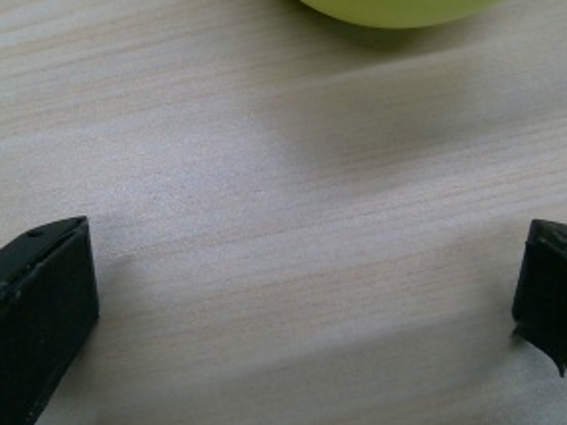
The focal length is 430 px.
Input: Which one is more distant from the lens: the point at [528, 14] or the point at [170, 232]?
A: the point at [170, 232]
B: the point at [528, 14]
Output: B
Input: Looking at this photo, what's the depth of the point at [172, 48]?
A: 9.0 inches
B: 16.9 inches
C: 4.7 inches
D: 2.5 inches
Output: C
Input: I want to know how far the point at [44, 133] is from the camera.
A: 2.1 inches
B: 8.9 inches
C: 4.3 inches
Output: C
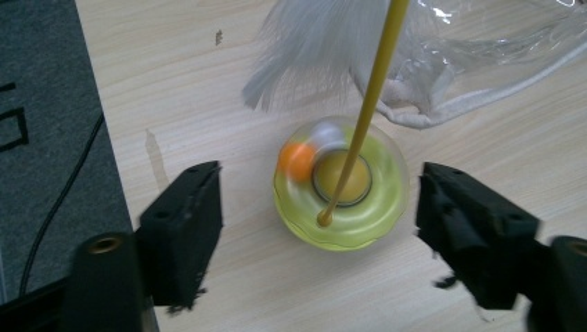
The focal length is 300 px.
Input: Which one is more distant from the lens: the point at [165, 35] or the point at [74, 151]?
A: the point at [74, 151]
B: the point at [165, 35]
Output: A
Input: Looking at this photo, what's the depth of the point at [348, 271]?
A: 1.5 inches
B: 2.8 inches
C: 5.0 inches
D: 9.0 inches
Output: D
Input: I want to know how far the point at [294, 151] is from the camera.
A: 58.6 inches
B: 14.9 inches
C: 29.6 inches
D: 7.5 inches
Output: D
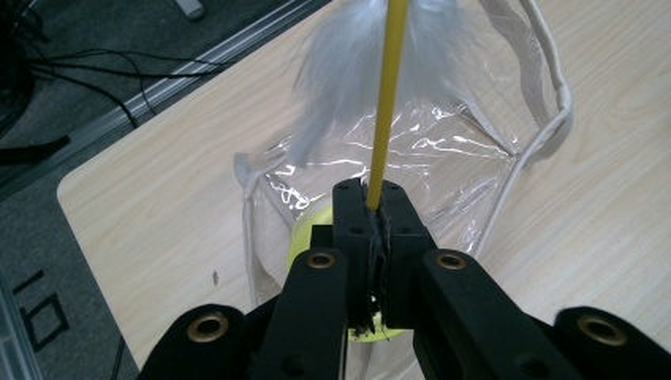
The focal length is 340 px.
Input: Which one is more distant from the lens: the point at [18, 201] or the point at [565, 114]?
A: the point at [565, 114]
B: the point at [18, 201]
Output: B
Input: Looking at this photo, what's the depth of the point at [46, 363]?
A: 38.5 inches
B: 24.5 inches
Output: A
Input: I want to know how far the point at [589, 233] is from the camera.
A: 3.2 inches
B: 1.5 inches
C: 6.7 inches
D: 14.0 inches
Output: D
